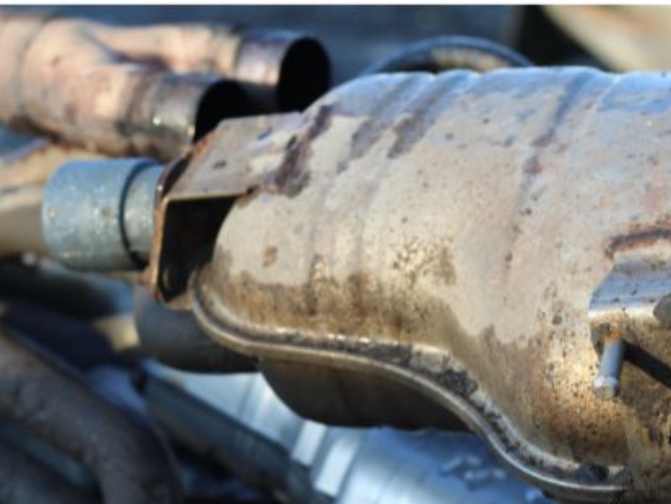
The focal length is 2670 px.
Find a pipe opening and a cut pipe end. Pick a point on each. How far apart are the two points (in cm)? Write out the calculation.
Pipe opening: at (303, 75), depth ~ 170.5 cm
Cut pipe end: at (283, 69), depth ~ 167.0 cm
Offset across the image ~ 1.2 cm
Depth offset = 170.5 - 167.0 = 3.5 cm
Total distance = sqrt(offset across the image**2 + depth offset**2) = sqrt(1.2**2 + 3.5**2) = 3.7 cm
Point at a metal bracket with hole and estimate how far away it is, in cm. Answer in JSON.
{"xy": [668, 379], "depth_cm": 122.3}
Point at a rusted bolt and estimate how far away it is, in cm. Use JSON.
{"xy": [610, 369], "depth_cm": 121.5}
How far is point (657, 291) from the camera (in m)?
1.223
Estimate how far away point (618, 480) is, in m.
1.258
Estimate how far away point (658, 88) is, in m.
1.335
